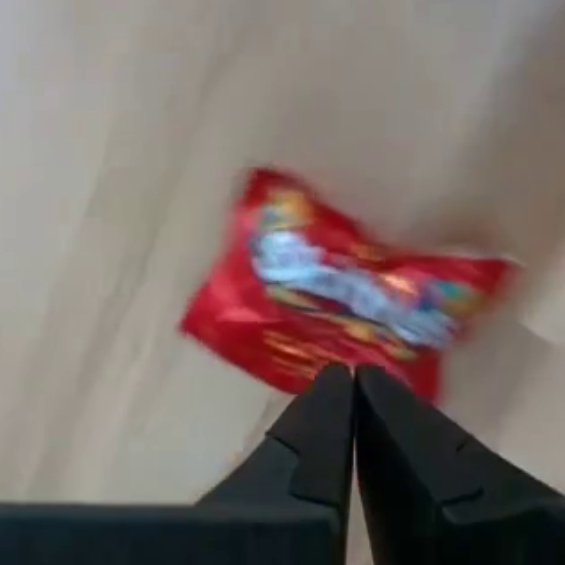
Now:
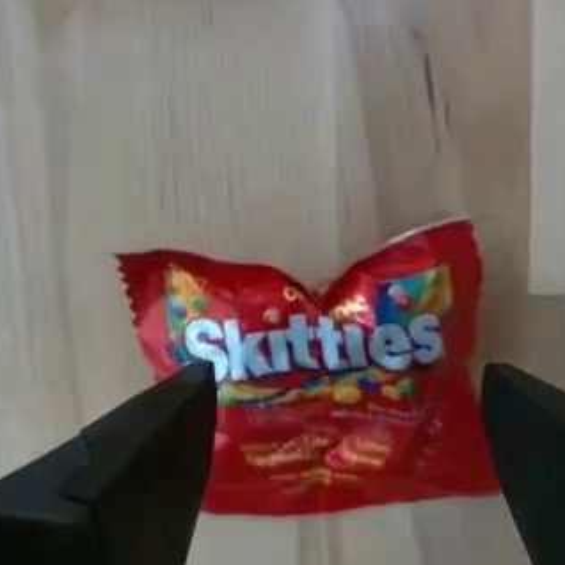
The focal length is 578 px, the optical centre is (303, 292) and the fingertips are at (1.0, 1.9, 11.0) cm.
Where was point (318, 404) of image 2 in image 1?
[334, 329]
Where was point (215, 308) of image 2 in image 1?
[302, 231]
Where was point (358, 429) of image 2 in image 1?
[355, 358]
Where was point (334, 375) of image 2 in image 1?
[357, 318]
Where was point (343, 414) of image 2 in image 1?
[350, 345]
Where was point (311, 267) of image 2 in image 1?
[384, 227]
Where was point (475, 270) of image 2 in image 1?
[496, 297]
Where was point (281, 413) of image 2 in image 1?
[305, 321]
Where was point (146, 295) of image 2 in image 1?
[255, 197]
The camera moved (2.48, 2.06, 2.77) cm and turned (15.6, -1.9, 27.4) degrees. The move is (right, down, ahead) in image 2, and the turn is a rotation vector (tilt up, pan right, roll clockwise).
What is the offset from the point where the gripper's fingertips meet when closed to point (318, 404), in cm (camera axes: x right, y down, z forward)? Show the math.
In image 1: (334, 329)
Lens distortion: small
Without the rotation = (334, 329) rotated by (-15.6, 1.9, -27.4) degrees = (408, 463)
Parallax in x = 408 - 318 = 90 px
Pixels from centre = 408 - 303 = 105 px
Depth = (focal length * move right - pixels from centre * move ahead) / parallax = (578 * 2.48 - 105 * 2.77) / 90 = (1433.44 - 290.85) / 90 = 1142.59 / 90 = 12.7 cm
Right of the camera = (x - centre x) * depth / focal length = (318 - 303) * 12.7 / 578 = 0.3 cm
Down from the camera = (y - centre y) * depth / focal length = (404 - 292) * 12.7 / 578 = 2.5 cm
Offset = (right, down, depth) - fingertips = (0.3, 2.5, 12.7) - (1.0, 1.9, 11.0) = (-0.7, 0.6, 1.7) cm
Between the fingers? maybe
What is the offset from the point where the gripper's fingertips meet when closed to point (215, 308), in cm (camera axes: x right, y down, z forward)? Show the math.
In image 1: (302, 231)
Lens distortion: small
Without the rotation = (302, 231) rotated by (-15.6, 1.9, -27.4) degrees = (330, 386)
Parallax in x = 330 - 215 = 115 px
Pixels from centre = 330 - 303 = 27 px
Depth = (focal length * move right - pixels from centre * move ahead) / parallax = (578 * 2.48 - 27 * 2.77) / 115 = (1433.44 - 74.79) / 115 = 1358.65 / 115 = 11.8 cm
Right of the camera = (x - centre x) * depth / focal length = (215 - 303) * 11.8 / 578 = -1.8 cm
Down from the camera = (y - centre y) * depth / focal length = (308 - 292) * 11.8 / 578 = 0.3 cm
Offset = (right, down, depth) - fingertips = (-1.8, 0.3, 11.8) - (1.0, 1.9, 11.0) = (-2.8, -1.6, 0.8) cm
Between the fingers? maybe
